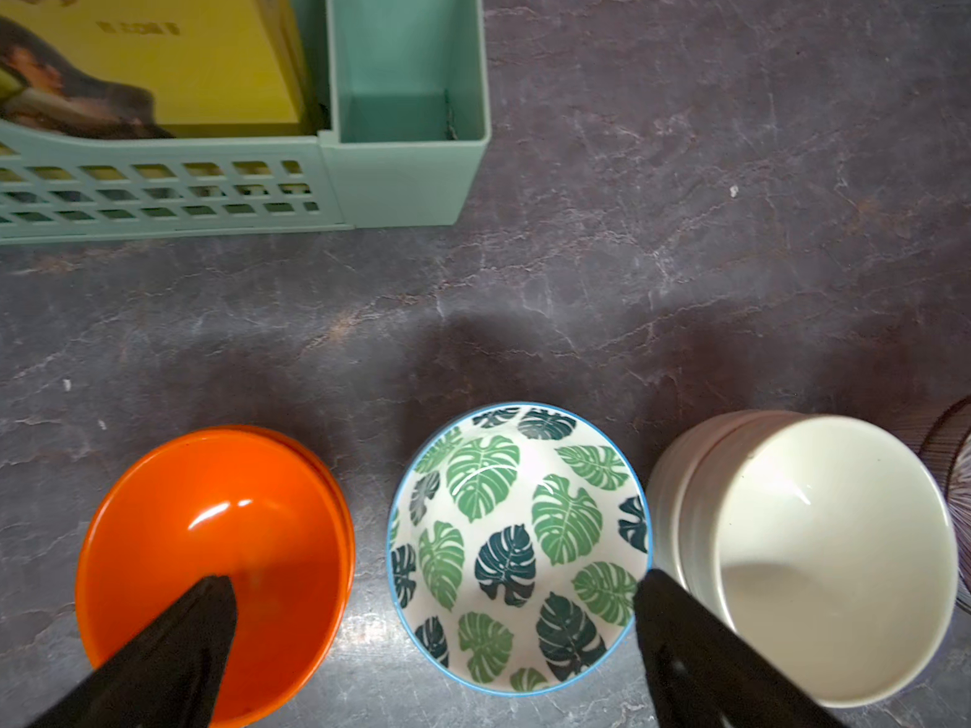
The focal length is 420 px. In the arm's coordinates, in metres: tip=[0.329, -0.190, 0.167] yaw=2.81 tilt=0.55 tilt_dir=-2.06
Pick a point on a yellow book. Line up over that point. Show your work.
Yellow book: at (75, 61)
Going straight down, the gripper lands at: (413, 492)
Offset right in the picture ~ -0.117 m
Offset up in the picture ~ 0.148 m
Picture right, in the arm's axes = (cos(yaw), sin(yaw)) = (cos(2.81), sin(2.81)) = (-0.946, 0.326)
Picture up, in the arm's axes = (-sin(yaw), cos(yaw)) = (-0.326, -0.946)
Move = offset right * picture right + offset up * picture up = -0.117 * (-0.946, 0.326) + 0.148 * (-0.326, -0.946) = (0.062, -0.178) m
Goal = tip + move = (0.329, -0.190) + (0.062, -0.178) = (0.391, -0.368) m
Distance to move = sqrt(0.062**2 + (-0.178)**2) = 0.188 m
Already lined up (within 0.02 m)? 0.188 >= 0.02, so no
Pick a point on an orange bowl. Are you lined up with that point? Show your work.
Orange bowl: at (228, 502)
Going straight down, the gripper lands at: (413, 492)
Offset right in the picture ~ -0.092 m
Offset up in the picture ~ -0.009 m
Picture right, in the arm's axes = (cos(yaw), sin(yaw)) = (cos(2.81), sin(2.81)) = (-0.946, 0.326)
Picture up, in the arm's axes = (-sin(yaw), cos(yaw)) = (-0.326, -0.946)
Move = offset right * picture right + offset up * picture up = -0.092 * (-0.946, 0.326) + (-0.009) * (-0.326, -0.946) = (0.090, -0.021) m
Goal = tip + move = (0.329, -0.190) + (0.090, -0.021) = (0.419, -0.211) m
Distance to move = sqrt(0.090**2 + (-0.021)**2) = 0.092 m
Lined up (within 0.02 m)? 0.092 >= 0.02, so no
